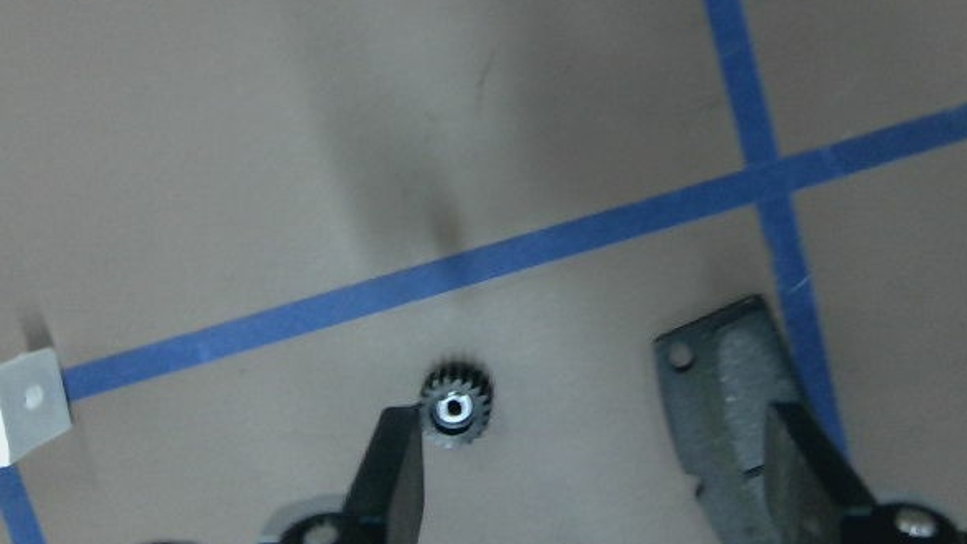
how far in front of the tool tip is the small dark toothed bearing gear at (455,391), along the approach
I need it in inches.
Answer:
2.3 in
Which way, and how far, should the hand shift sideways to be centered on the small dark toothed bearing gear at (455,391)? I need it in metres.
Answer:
0.035 m left
